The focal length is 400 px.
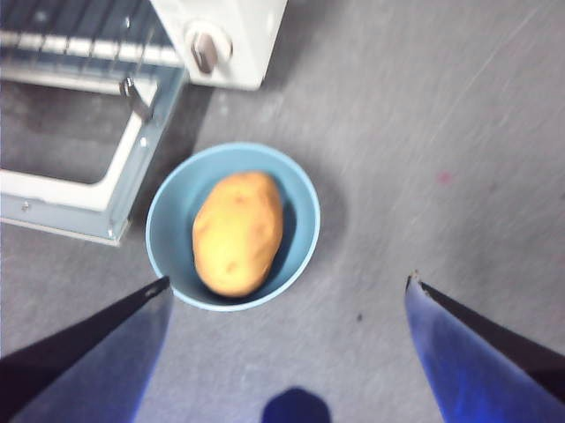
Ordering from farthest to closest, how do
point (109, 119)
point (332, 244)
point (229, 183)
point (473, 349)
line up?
1. point (109, 119)
2. point (332, 244)
3. point (229, 183)
4. point (473, 349)

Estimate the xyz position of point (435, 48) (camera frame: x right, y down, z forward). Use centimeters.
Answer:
(13.6, -15.1, 37.2)

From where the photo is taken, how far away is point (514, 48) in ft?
1.186

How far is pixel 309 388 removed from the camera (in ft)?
0.924

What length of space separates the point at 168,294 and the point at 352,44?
338 mm

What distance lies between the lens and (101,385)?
8.2cm

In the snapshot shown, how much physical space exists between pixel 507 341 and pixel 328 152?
26.8 cm

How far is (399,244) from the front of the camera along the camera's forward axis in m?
0.310

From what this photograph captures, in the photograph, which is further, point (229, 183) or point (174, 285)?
point (229, 183)

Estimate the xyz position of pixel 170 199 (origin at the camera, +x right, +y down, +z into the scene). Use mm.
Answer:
(-89, -8, 298)

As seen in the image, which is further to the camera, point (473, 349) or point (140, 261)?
point (140, 261)

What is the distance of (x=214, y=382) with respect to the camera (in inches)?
11.43

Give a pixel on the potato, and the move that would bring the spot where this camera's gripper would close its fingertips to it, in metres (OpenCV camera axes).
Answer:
[239,231], offset (-0.034, -0.012, 0.133)

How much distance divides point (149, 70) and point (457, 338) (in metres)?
0.343

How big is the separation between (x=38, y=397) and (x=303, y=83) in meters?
0.349

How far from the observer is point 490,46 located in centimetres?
36.5

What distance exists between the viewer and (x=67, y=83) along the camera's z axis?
0.376m

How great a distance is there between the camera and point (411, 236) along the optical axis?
0.311 metres
